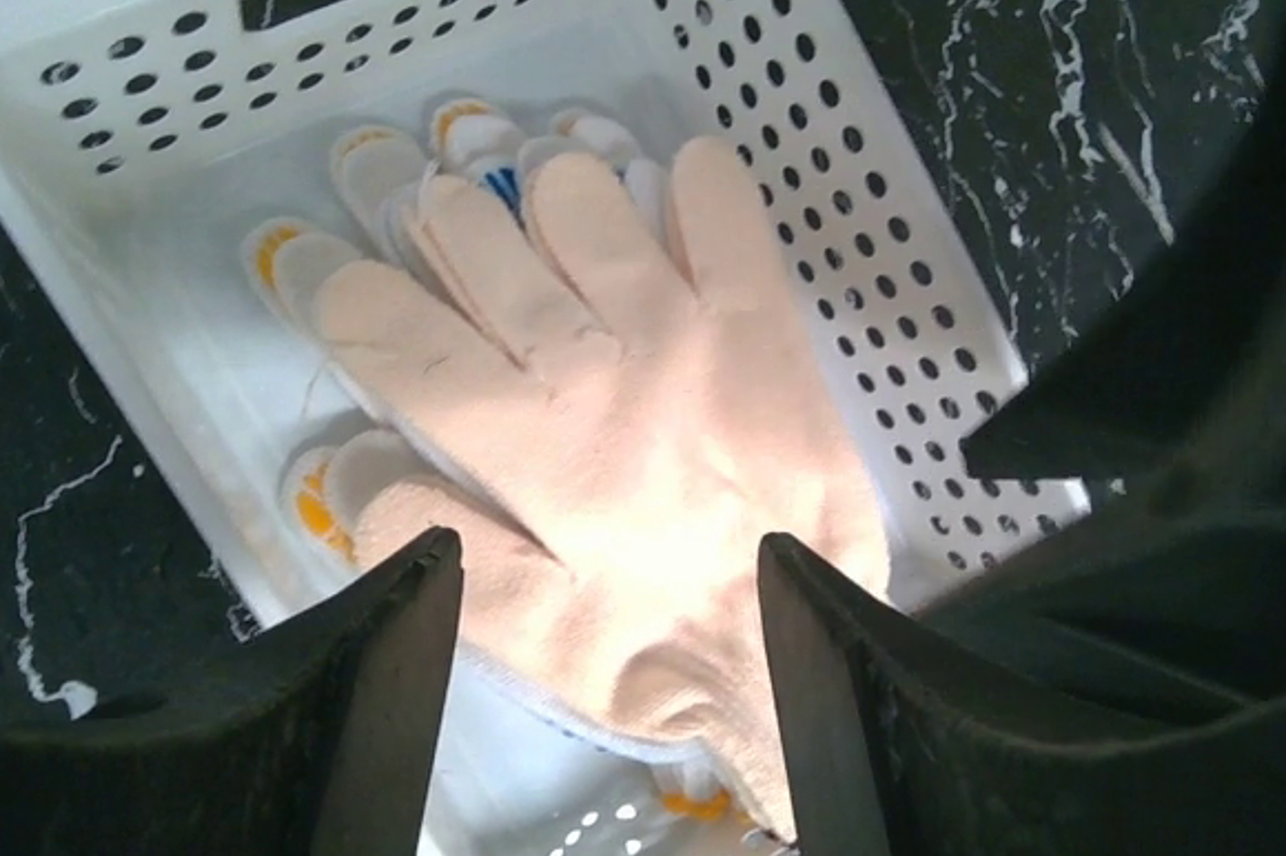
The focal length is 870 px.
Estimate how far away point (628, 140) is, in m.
0.28
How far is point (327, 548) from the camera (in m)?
0.25
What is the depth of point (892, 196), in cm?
25.5
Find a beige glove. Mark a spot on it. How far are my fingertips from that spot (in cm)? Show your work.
Where the fingertips would meet: at (608, 551), depth ≈ 14.9 cm
Beige glove: at (626, 391), depth ≈ 24.0 cm
Ahead = object depth - fingertip depth = 24.0 - 14.9 = 9.1 cm
Right of the fingertips ≈ 0.4 cm
Down from the fingertips ≈ -3.3 cm
Straight-line distance = sqrt(ahead^2 + right^2 + down^2) = sqrt(9.1^2 + 0.4^2 + (-3.3)^2) = 9.7 cm
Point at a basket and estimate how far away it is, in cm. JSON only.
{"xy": [129, 129], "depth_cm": 21.7}
